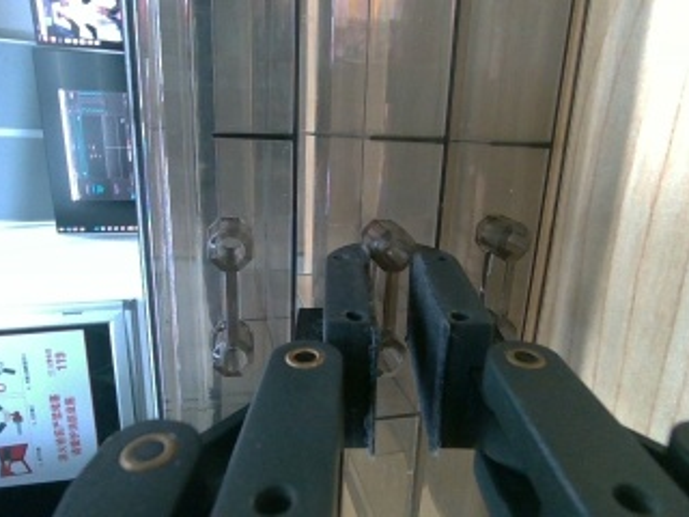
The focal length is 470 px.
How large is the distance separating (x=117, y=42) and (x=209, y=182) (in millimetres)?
1741

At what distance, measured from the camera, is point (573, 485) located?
4.8cm

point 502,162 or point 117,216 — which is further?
point 117,216

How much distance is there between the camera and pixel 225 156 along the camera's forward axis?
0.08 m

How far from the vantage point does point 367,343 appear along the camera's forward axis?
7.6cm

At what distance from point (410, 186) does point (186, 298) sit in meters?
0.05

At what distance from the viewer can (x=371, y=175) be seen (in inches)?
3.64

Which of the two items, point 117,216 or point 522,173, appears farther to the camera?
point 117,216

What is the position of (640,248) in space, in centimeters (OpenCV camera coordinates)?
(6.6, -0.2, 10.4)

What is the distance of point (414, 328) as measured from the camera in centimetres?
9.3

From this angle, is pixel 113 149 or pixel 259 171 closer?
pixel 259 171

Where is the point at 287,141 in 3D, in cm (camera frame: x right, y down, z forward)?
(-1.1, -2.3, 9.2)

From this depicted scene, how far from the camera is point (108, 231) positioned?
178.9 centimetres

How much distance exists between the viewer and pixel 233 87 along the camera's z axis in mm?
82

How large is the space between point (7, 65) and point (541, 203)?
2.08m

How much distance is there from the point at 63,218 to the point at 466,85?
196.5 cm

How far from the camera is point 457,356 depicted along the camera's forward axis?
2.90 inches

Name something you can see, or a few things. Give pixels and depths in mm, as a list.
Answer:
- monitor (91,134): 1657 mm
- box (369,110): 89 mm
